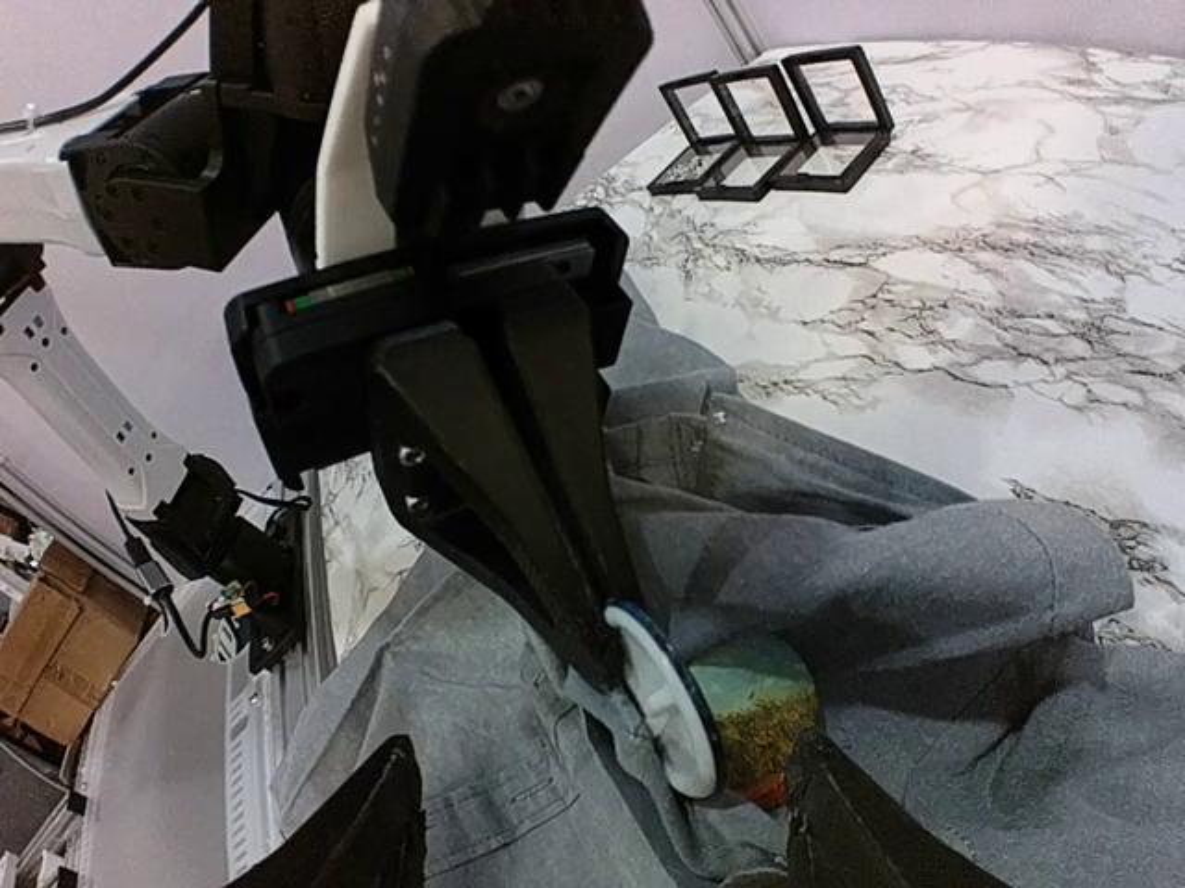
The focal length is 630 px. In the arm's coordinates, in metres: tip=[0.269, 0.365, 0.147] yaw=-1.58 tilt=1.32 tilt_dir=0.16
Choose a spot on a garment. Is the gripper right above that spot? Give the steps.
Garment: pixel (935, 609)
Where the gripper would land: (671, 795)
Offset right in the image ≈ 0.057 m
Offset up in the image ≈ 0.033 m
Image right, in the arm's axes = (cos(yaw), sin(yaw)) = (cos(-1.58), sin(-1.58)) = (-0.009, -1.000)
Image up, in the arm's axes = (-sin(yaw), cos(yaw)) = (1.000, -0.009)
Move = offset right × image right + offset up × image up = 0.057 × (-0.009, -1.000) + 0.033 × (1.000, -0.009) = (0.032, -0.057) m
New position = tip + move = (0.269, 0.365) + (0.032, -0.057) = (0.301, 0.308) m
Length of the move = √(0.032² + (-0.057)²) = 0.065 m
Lined up (within 0.02 m)? 0.065 ≥ 0.02, so no
